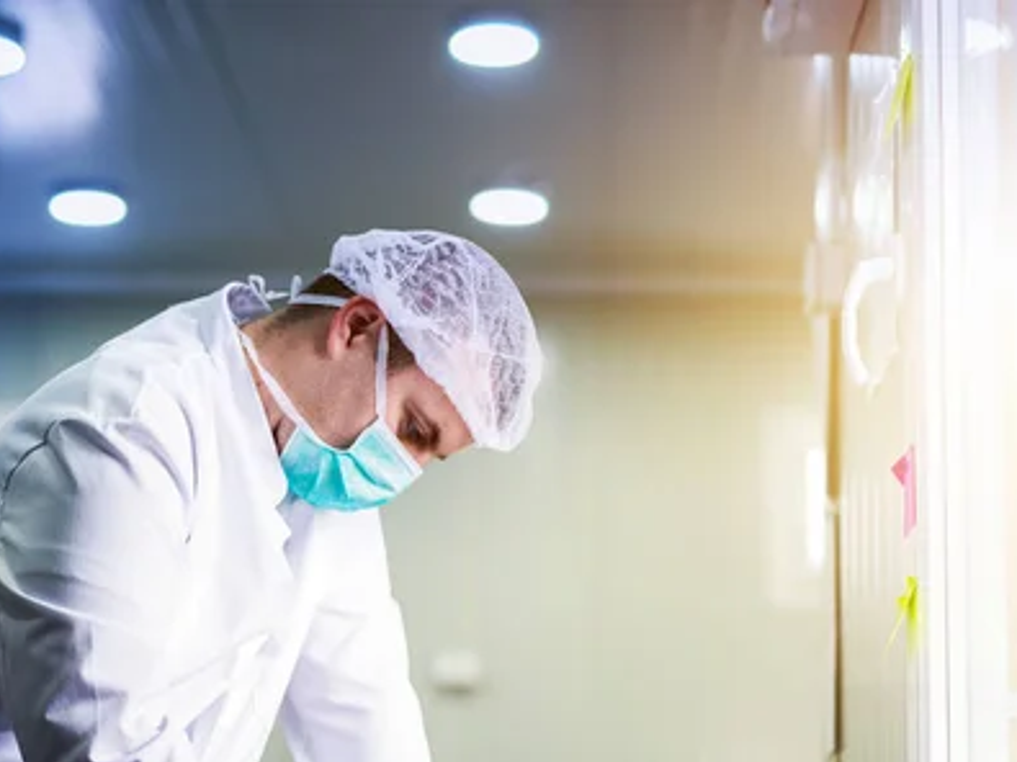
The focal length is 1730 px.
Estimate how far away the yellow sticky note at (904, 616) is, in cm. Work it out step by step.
Endpoints: (916, 576), (907, 643)
Physical span ~ 6.3 cm
Span in the image = sqrt((916 - 907)**2 + (643 - 576)**2) = 68 px
Distance = focal length * physical span / span in the image = 1730 * 6.3 / 68 = 160.3 cm
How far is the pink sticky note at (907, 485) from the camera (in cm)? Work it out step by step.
Endpoints: (904, 450), (908, 535)
Physical span ~ 8.2 cm
Span in the image = sqrt((908 - 904)**2 + (535 - 450)**2) = 85 px
Distance = focal length * physical span / span in the image = 1730 * 8.2 / 85 = 166.9 cm
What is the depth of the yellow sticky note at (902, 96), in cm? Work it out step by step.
Endpoints: (910, 52), (899, 127)
Physical span ~ 7.3 cm
Span in the image = sqrt((910 - 899)**2 + (127 - 52)**2) = 76 px
Distance = focal length * physical span / span in the image = 1730 * 7.3 / 76 = 166.2 cm
